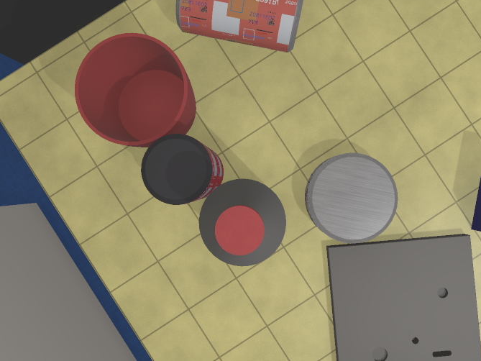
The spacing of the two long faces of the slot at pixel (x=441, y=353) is 0.2 in.
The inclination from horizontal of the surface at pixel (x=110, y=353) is 90°.
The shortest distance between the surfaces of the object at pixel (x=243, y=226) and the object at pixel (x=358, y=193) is 1.1 in.
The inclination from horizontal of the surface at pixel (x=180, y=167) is 0°.
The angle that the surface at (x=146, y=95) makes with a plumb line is 90°.
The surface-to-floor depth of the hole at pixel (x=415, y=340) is 0.5 in.
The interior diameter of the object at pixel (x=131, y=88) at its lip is 3.3 in.
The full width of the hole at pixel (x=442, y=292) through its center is 0.4 in.
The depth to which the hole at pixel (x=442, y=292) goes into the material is 0.2 in.
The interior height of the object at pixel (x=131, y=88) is 3.8 in.
